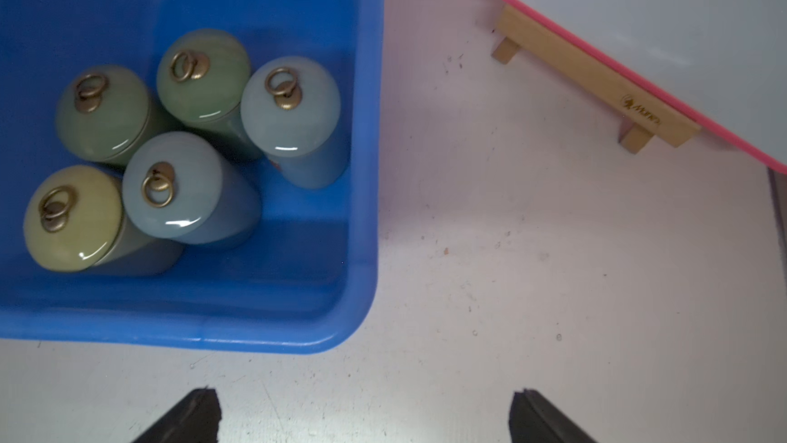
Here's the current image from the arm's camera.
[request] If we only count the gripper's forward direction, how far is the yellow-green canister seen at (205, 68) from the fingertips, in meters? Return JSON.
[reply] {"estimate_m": 0.208}
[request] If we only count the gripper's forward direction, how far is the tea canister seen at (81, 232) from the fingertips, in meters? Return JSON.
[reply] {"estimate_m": 0.138}
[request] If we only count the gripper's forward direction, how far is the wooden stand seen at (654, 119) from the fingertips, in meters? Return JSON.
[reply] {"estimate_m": 0.221}
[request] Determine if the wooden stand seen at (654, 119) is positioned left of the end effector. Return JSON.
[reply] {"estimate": false}
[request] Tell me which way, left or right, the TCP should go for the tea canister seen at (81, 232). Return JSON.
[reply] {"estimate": "left"}
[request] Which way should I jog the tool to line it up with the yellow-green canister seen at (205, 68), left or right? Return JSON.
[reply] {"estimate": "left"}
